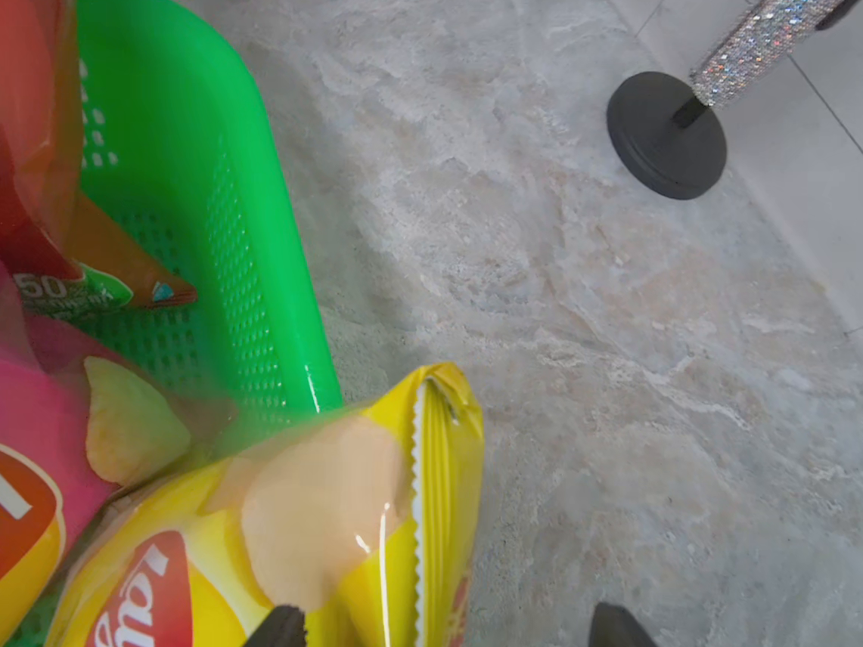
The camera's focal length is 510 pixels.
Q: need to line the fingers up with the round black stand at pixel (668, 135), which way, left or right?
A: Right
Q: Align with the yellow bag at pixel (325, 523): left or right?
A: Left
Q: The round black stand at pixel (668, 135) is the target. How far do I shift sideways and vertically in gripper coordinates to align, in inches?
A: 7.1 in to the right / 1.6 in up
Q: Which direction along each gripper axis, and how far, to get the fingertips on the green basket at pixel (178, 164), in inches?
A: 5.4 in to the left / 1.8 in up / 7.9 in forward
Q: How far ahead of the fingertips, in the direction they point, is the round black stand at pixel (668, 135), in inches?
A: 15.3 in
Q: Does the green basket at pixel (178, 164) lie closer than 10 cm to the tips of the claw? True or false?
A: False
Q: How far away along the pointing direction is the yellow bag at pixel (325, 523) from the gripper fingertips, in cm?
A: 1.8 cm
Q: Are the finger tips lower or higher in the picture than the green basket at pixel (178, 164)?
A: Lower
